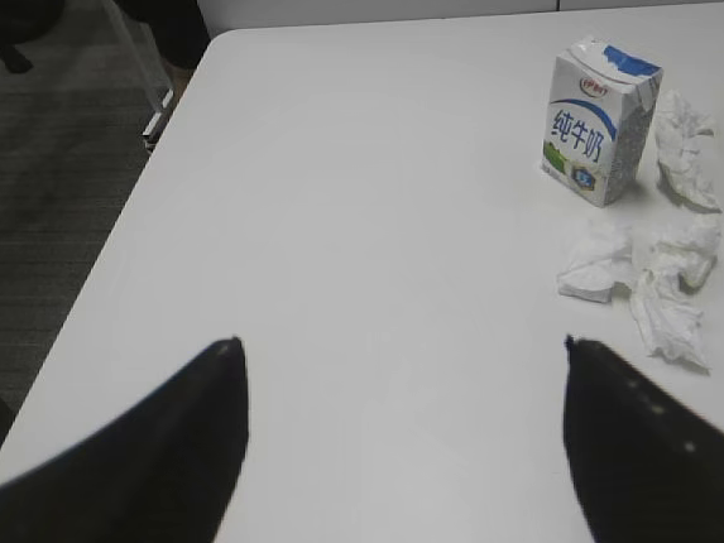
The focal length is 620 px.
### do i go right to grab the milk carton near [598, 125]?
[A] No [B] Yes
B

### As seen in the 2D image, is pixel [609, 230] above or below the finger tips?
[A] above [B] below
A

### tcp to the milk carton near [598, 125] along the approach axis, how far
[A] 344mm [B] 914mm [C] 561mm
A

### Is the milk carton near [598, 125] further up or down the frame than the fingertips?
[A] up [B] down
A

